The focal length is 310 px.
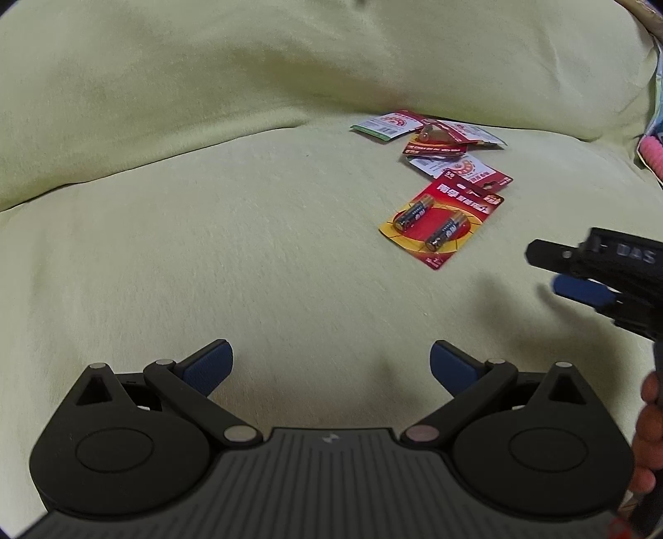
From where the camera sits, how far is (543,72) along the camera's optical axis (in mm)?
398

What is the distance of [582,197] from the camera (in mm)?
338

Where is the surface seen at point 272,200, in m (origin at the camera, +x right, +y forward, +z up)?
(-0.070, 0.326, 0.078)

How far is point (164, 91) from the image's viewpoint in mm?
360

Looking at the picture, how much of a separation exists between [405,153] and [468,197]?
0.116 m

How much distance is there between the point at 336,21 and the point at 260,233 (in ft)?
1.184

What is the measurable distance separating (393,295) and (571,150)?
1.802ft

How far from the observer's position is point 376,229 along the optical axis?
0.294 meters

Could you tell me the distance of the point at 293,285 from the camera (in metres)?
0.247

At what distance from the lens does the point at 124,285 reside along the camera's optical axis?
9.36 inches

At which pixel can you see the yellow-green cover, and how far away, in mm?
[248,257], 266 mm

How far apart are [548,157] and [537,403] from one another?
52.7 centimetres

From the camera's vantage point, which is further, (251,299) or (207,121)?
(207,121)

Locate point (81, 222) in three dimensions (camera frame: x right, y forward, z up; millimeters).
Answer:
(-346, 306, 67)

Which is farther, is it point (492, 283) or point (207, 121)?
point (207, 121)

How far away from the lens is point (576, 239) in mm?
276

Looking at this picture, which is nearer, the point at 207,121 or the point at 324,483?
the point at 324,483

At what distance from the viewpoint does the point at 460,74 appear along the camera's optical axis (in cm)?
42.1
